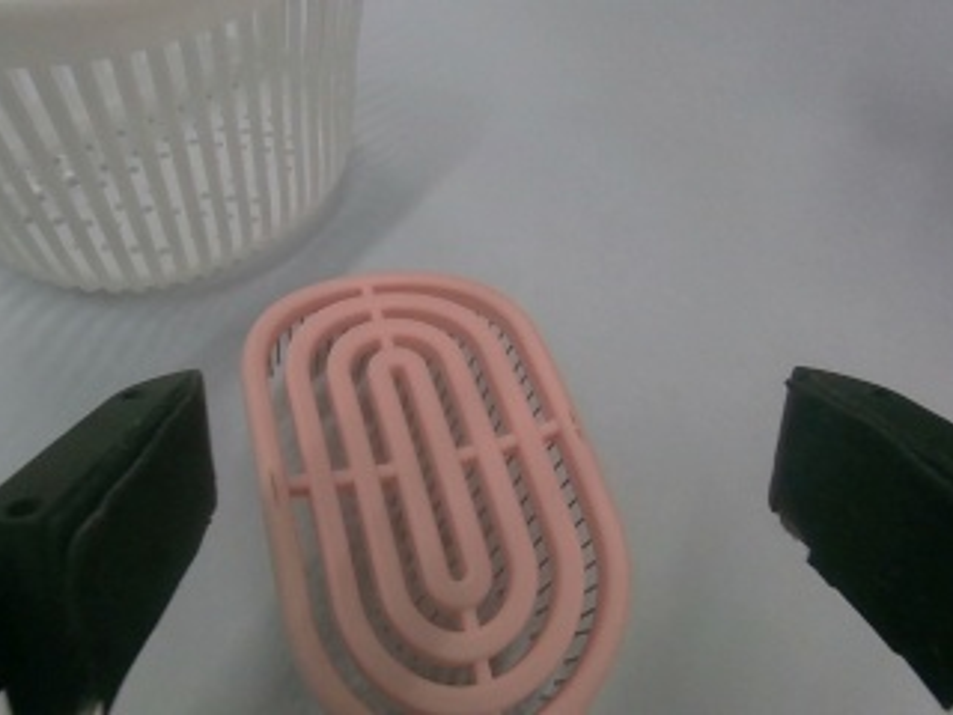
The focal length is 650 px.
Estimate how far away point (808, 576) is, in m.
0.18
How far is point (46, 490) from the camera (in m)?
0.06
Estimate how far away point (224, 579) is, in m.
0.15
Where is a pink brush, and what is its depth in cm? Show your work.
Pixel: (445, 534)
Endpoints: (266, 527), (599, 474)
Size in the image = √((599 − 266)² + (527 − 474)²) = 337 px
True size ≈ 7.2 cm
Distance = focal length × true size ÷ size in the image = 650 × 7.2 ÷ 337 = 13.9 cm
